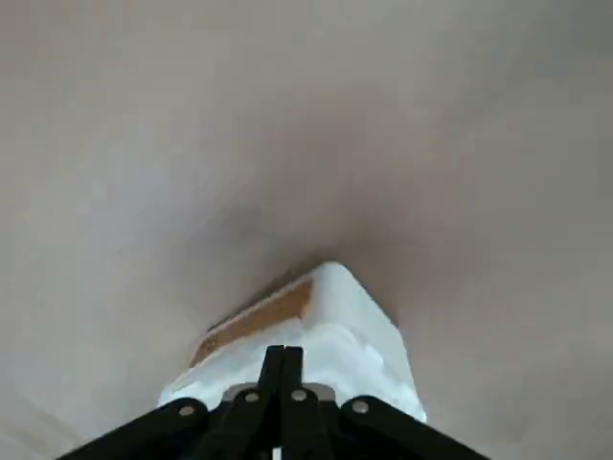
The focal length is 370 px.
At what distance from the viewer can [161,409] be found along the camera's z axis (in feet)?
0.341

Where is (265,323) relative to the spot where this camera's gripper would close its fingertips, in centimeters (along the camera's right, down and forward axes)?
(-2.8, 2.5, 16.8)

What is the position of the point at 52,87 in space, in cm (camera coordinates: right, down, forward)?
(-22.3, -12.6, 32.1)

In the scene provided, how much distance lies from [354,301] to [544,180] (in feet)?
0.630

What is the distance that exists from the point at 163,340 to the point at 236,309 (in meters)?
0.113

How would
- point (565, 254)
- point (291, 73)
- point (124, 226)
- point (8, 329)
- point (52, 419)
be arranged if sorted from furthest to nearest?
point (52, 419) → point (8, 329) → point (124, 226) → point (565, 254) → point (291, 73)

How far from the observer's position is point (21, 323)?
464 mm

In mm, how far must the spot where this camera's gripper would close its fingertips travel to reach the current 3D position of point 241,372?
159

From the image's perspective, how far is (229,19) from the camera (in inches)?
11.11

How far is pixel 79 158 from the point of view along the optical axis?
13.77 inches

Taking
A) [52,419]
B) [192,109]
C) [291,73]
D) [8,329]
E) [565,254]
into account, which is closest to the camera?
[291,73]

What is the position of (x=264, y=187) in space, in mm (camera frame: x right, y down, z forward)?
(-40, -41, 343)

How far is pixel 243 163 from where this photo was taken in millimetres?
334

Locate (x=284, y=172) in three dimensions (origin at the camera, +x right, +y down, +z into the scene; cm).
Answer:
(-2.0, -5.4, 33.4)

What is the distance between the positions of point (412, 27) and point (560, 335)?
13.35 inches

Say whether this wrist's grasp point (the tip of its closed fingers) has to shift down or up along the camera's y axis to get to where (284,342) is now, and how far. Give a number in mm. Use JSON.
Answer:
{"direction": "down", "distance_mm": 31}

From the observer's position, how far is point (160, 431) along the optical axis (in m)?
0.094

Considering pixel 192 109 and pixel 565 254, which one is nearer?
pixel 192 109

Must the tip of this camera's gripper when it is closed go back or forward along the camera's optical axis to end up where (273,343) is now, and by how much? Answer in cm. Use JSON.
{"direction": "forward", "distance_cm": 13.7}

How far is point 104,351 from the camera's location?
470 millimetres

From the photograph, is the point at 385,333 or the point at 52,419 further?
the point at 52,419

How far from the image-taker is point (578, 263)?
344 millimetres

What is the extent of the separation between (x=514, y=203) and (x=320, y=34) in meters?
0.219

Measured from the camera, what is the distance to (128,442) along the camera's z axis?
0.090 m

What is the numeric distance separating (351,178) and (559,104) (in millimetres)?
171

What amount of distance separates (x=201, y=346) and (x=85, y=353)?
0.194 metres

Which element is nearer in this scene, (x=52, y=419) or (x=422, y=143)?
(x=422, y=143)
